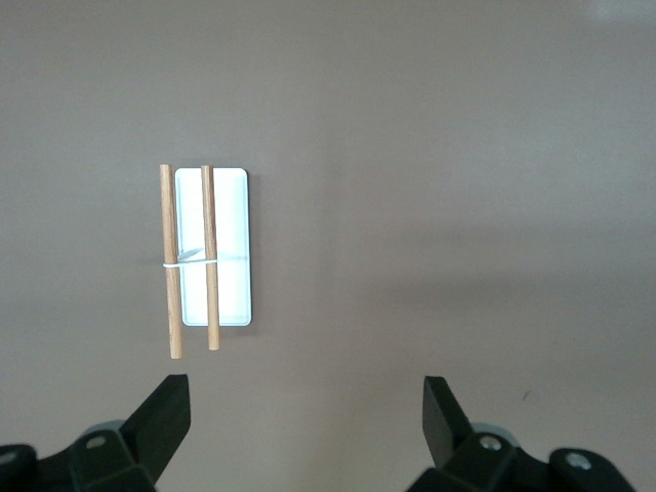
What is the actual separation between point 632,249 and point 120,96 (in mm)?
823

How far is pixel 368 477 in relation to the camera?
673mm

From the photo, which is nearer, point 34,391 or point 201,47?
point 201,47

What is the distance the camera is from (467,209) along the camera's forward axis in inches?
24.08

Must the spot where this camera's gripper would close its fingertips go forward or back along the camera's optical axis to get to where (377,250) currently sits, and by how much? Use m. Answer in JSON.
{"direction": "forward", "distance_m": 0.455}

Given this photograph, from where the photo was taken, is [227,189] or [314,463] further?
[314,463]

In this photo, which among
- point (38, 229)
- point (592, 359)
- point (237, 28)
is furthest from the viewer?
point (592, 359)

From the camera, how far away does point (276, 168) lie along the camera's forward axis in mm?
600

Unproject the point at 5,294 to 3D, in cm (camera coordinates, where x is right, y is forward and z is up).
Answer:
(-51.4, 62.2, -7.0)

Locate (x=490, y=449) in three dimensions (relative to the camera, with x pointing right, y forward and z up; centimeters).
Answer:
(4.2, 10.3, -5.2)

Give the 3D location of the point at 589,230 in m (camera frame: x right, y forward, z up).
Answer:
(0.406, 0.618, 0.032)

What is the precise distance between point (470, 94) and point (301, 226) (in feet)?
1.050

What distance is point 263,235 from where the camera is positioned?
614mm

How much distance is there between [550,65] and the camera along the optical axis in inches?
22.99

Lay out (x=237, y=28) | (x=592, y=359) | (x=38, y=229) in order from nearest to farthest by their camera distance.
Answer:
(x=237, y=28), (x=38, y=229), (x=592, y=359)

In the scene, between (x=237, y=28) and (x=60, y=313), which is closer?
(x=237, y=28)

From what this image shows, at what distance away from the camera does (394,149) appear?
0.598 meters

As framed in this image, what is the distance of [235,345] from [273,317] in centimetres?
7.8

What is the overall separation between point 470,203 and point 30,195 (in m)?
0.675

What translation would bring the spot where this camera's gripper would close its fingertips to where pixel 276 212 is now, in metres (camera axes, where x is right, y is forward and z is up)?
(-0.074, 0.445, 0.120)

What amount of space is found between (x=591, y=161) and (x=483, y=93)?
0.199 metres

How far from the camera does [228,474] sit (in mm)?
669

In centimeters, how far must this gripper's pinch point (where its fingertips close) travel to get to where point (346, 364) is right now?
49.7

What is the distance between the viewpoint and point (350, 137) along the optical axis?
1.952ft

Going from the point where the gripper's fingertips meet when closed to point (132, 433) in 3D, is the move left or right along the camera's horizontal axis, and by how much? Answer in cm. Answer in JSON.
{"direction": "left", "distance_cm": 4.8}

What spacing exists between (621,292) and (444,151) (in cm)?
36.9

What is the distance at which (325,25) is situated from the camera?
1.879 ft
